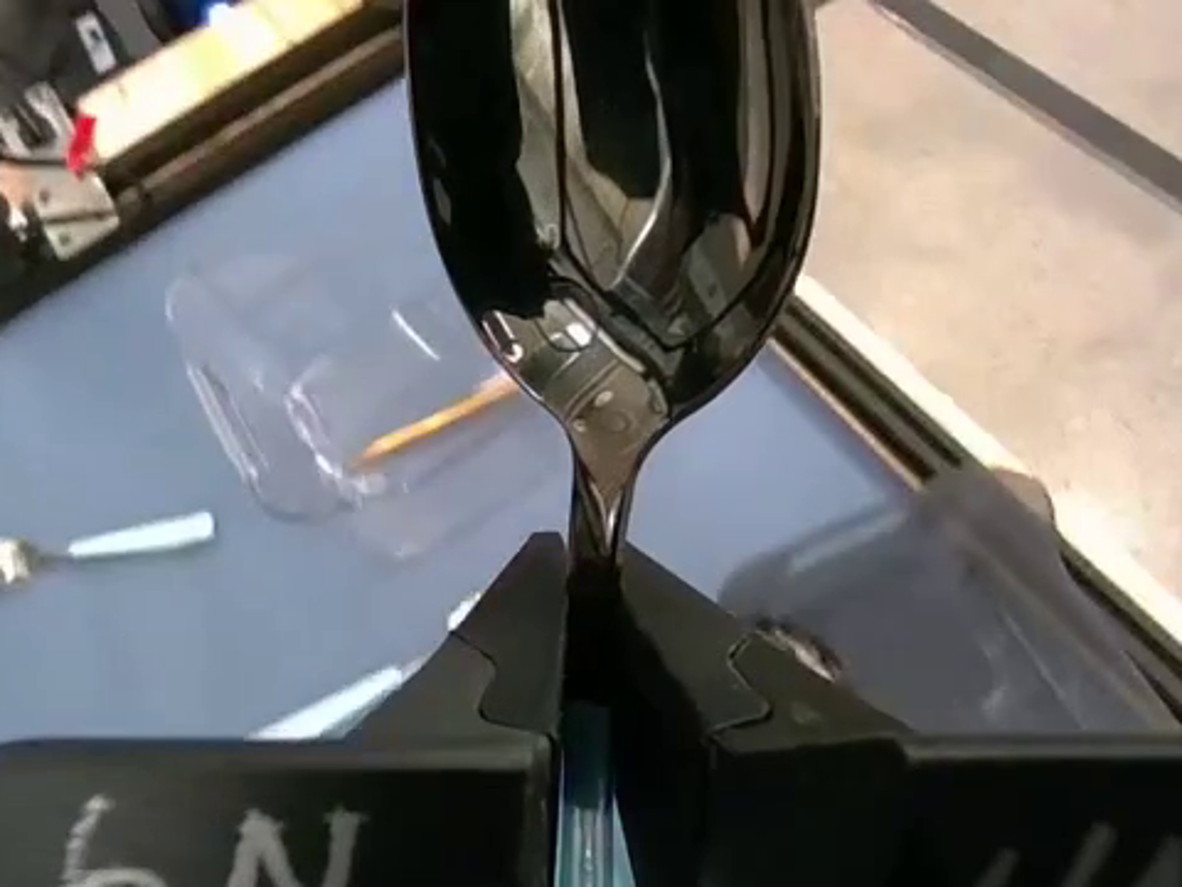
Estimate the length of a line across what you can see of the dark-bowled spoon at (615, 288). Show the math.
Physical size ≈ 3.7 cm
Edges: (454, 288), (791, 288)
Apparent size = 791 - 454 = 337 px
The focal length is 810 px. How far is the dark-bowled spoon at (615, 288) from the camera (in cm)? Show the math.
Depth = focal length * physical size / apparent size = 810 * 3.7 / 337 = 8.9 cm
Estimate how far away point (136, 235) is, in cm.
57.2
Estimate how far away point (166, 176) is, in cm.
57.7
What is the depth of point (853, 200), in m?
1.467
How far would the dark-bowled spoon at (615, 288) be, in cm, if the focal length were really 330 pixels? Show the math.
Depth = focal length * physical size / apparent size = 330 * 3.7 / 337 = 3.6 cm
